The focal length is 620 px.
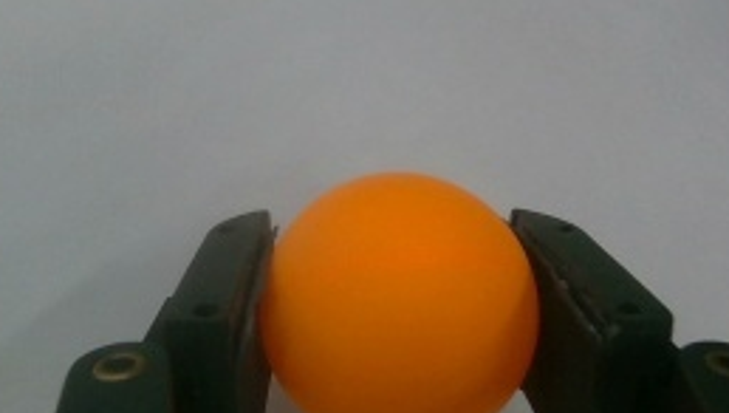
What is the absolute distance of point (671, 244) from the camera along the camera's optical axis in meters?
0.157

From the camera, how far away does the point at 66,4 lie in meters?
0.158

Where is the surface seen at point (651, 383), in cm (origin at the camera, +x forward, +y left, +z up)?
(6.5, -3.0, -1.9)

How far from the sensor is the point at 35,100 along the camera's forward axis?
0.461 ft

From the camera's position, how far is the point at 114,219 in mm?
129

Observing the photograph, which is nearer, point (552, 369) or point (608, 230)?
point (552, 369)

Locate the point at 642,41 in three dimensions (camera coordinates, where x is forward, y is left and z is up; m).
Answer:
(0.199, -0.087, 0.052)

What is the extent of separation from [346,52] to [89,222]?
8.2cm

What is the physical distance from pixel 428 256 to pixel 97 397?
0.037 metres

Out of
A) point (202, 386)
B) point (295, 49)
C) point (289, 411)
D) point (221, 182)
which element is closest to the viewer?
point (202, 386)

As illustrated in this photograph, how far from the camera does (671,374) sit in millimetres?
65

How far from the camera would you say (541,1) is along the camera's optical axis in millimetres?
198

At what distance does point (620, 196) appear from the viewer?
0.532 ft

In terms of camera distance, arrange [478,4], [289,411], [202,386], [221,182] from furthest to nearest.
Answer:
[478,4]
[221,182]
[289,411]
[202,386]

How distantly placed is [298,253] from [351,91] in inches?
3.74

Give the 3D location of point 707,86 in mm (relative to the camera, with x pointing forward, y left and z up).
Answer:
(194, -105, 37)

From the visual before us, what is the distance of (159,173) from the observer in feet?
0.451

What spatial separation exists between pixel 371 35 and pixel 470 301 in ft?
0.402

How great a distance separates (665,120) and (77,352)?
0.165 m

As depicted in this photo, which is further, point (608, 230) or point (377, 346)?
point (608, 230)

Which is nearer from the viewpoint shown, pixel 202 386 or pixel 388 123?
pixel 202 386

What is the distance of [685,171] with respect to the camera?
17.2cm
